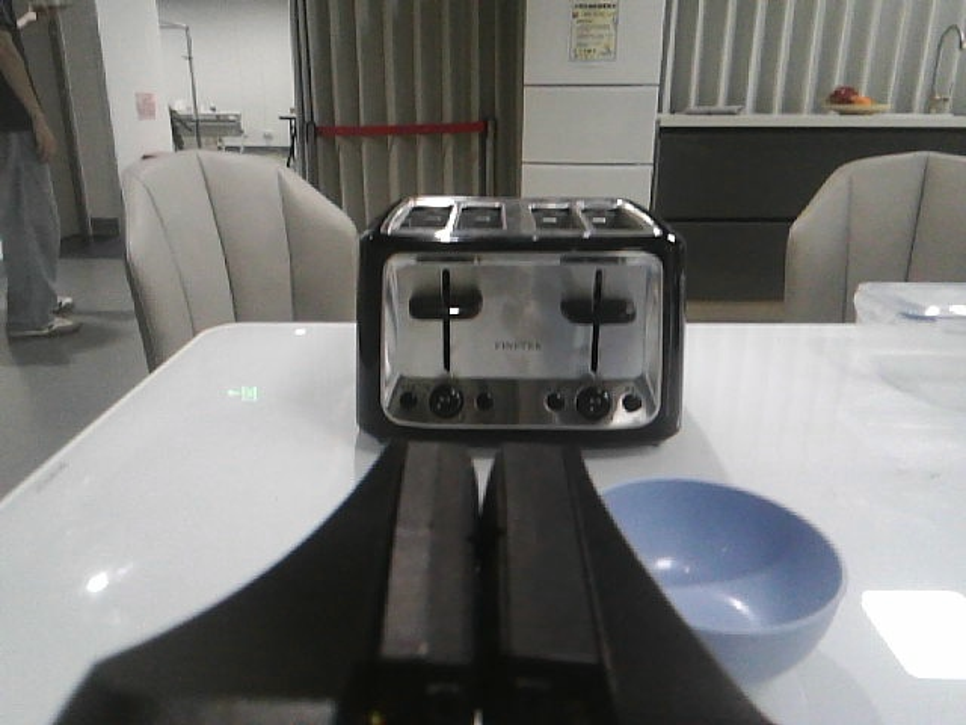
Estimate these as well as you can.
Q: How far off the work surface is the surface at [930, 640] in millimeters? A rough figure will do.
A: 0
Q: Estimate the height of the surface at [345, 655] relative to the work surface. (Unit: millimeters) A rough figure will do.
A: 226
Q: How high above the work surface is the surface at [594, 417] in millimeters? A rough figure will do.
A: 38
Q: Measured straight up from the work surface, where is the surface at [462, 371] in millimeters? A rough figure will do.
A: 69
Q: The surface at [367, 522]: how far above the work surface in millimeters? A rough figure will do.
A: 224
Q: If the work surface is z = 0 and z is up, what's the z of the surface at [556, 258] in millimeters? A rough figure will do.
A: 161
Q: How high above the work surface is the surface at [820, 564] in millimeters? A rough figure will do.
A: 48
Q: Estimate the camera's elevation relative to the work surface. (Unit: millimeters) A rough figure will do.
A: 274
